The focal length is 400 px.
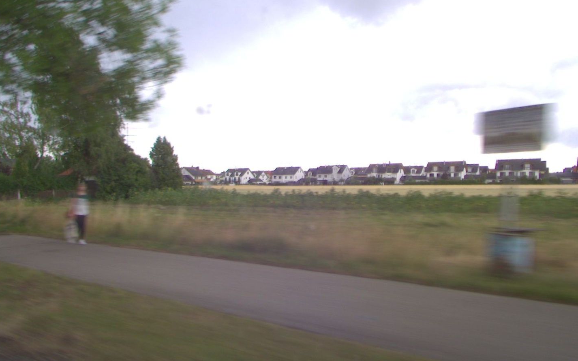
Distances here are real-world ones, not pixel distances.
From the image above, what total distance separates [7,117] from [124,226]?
112 ft

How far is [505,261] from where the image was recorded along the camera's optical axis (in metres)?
6.17

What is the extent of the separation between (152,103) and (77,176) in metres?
38.1

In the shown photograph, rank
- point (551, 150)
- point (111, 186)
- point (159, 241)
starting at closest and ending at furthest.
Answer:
point (551, 150) < point (159, 241) < point (111, 186)

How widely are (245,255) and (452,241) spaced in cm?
507

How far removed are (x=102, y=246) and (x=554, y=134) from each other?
10.7 metres

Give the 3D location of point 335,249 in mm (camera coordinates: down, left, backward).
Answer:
(1374, -966, -8139)

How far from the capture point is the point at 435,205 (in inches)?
975

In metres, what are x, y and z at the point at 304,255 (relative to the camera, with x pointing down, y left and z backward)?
(1.53, -0.32, -8.36)

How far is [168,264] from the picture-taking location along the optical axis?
27.5 ft

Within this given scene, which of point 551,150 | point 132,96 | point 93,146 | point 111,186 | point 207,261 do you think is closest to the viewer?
point 551,150

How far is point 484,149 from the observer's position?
22.3 feet

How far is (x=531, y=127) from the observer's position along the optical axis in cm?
623

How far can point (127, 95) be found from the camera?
970 cm

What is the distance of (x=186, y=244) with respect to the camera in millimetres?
10468

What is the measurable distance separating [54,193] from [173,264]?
3823cm

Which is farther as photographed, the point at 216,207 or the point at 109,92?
the point at 216,207

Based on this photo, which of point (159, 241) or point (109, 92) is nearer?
point (109, 92)

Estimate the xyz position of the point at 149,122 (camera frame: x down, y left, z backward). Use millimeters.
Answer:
(-1306, 3274, -9498)

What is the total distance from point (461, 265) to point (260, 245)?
4.29m

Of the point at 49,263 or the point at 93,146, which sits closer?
the point at 49,263

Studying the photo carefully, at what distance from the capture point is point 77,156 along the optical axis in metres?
40.7

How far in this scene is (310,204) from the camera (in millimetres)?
29733
